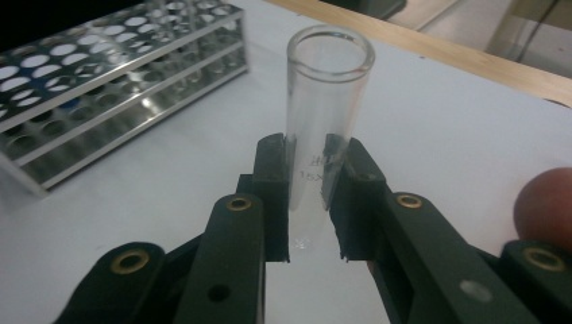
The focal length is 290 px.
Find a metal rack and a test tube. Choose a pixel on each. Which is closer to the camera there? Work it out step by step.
Metal rack: pixel (97, 80), depth ≈ 22.9 cm
Test tube: pixel (331, 51), depth ≈ 6.8 cm
Compare the depths: 6.8 < 22.9
Closer: test tube
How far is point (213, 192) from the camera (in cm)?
24.3
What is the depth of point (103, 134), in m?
0.263
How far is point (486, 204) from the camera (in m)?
0.229
